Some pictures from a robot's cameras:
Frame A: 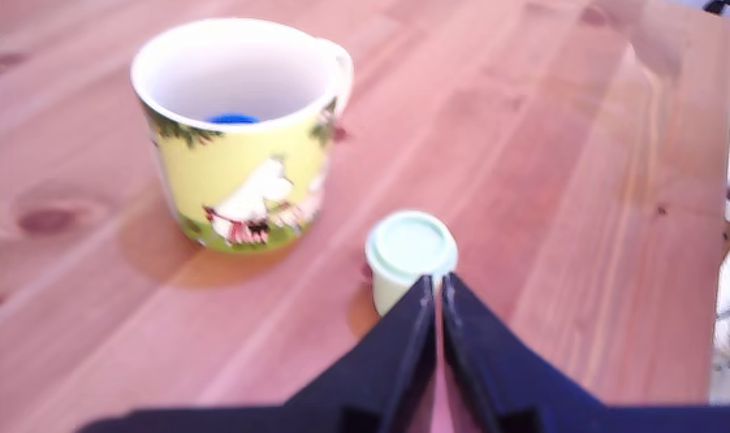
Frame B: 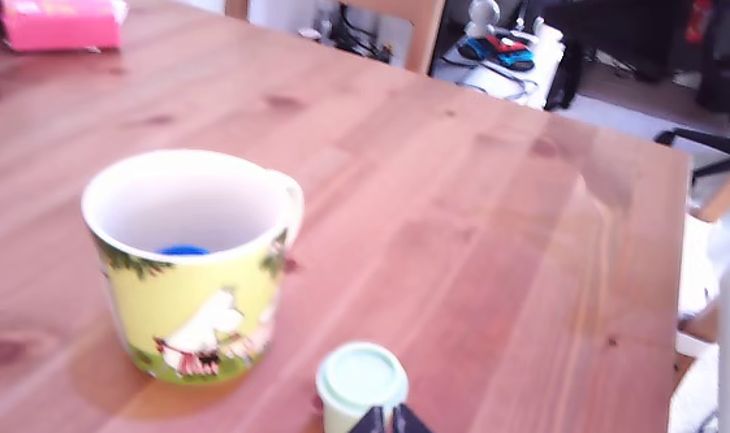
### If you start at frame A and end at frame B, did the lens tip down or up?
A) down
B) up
B)

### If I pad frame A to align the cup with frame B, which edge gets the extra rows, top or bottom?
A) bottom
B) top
B)

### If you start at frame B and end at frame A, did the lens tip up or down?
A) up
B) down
B)

